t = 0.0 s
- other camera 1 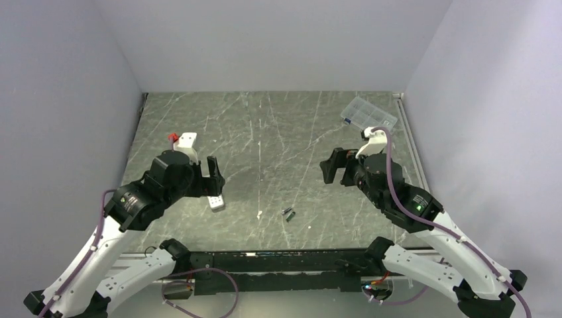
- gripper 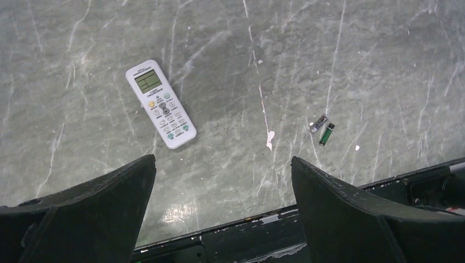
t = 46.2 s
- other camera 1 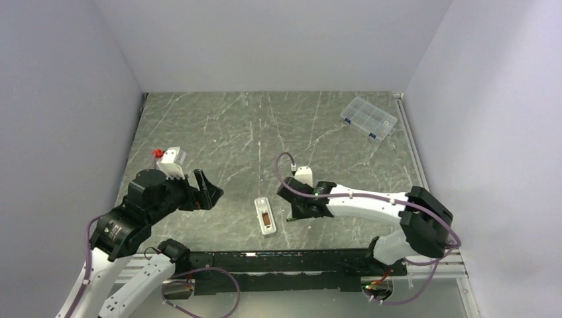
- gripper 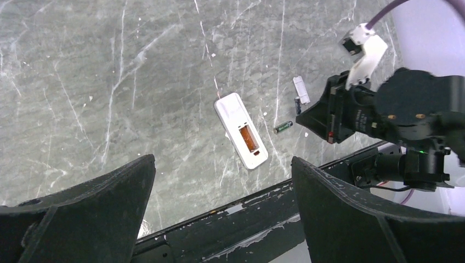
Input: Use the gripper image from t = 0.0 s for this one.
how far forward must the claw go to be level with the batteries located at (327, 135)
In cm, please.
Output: The approach depth from the fingertips to the batteries located at (327, 135) is about 18.4 cm.
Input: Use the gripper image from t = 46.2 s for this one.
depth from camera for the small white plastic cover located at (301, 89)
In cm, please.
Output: The small white plastic cover located at (301, 89) lies at roughly 49.2 cm from the camera.
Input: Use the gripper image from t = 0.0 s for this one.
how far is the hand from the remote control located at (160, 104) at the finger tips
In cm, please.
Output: Measured from the fingertips, the remote control located at (160, 104) is 22.4 cm away.
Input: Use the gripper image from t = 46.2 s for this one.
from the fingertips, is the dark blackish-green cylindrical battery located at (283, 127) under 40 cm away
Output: Yes.
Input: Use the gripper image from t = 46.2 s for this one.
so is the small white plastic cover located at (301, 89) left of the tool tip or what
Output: No.
